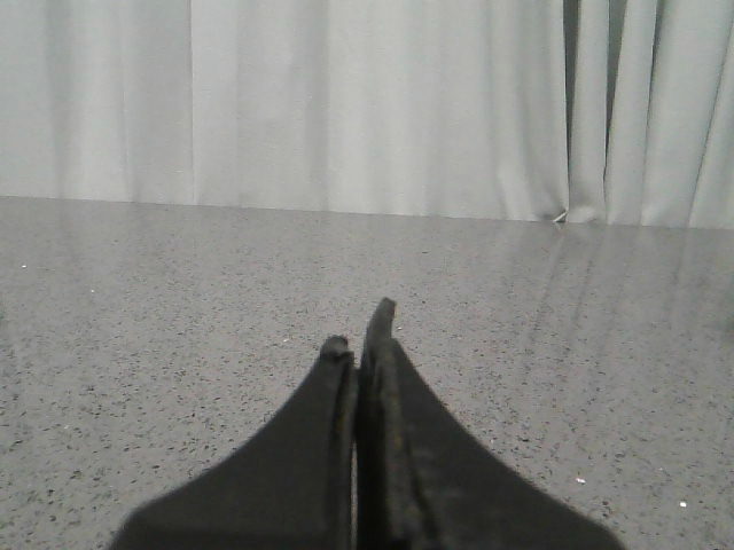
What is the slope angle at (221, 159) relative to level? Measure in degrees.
87 deg.
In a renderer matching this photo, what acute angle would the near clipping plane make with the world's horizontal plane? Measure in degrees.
71 deg.
